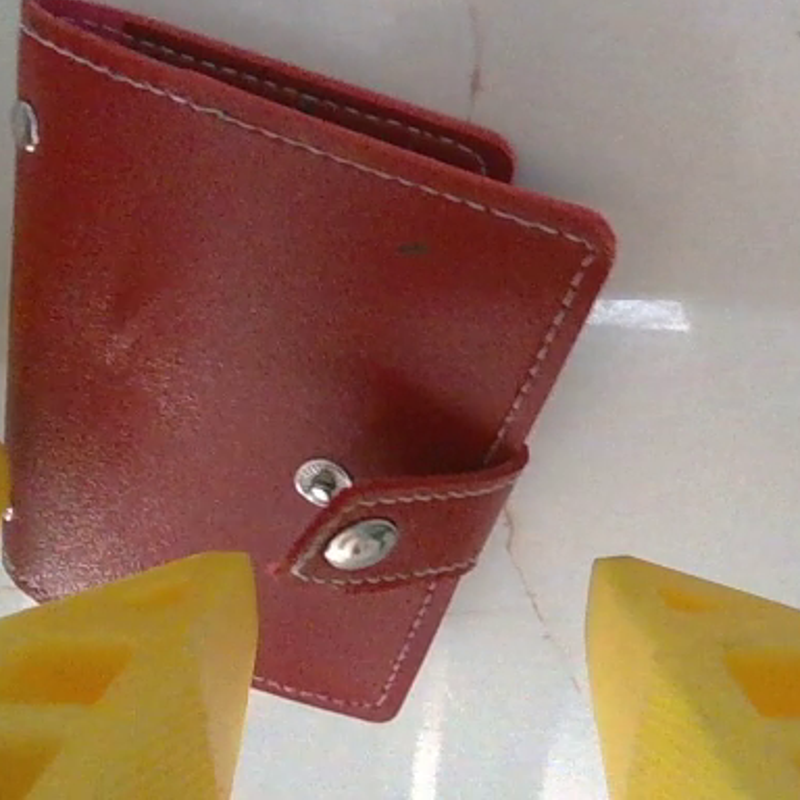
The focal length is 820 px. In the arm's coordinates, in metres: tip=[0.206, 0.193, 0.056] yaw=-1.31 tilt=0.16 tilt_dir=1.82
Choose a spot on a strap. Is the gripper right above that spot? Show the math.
Strap: pixel (409, 519)
Going straight down, the gripper lands at: (443, 490)
Gap right in the picture: about -0.004 m
Gap up in the picture: about -0.004 m
Picture right, in the arm's axes = (cos(yaw), sin(yaw)) = (cos(-1.31), sin(-1.31)) = (0.258, -0.966)
Picture up, in the arm's axes = (-sin(yaw), cos(yaw)) = (0.966, 0.258)
Move = gap right * picture right + gap up * picture up = -0.004 * (0.258, -0.966) + (-0.004) * (0.966, 0.258) = (-0.005, 0.003) m
Goal = tip + move = (0.206, 0.193) + (-0.005, 0.003) = (0.201, 0.196) m
Distance to move = sqrt((-0.005)^2 + 0.003^2) = 0.006 m
Lined up (within 0.02 m)? 0.006 < 0.02, so yes
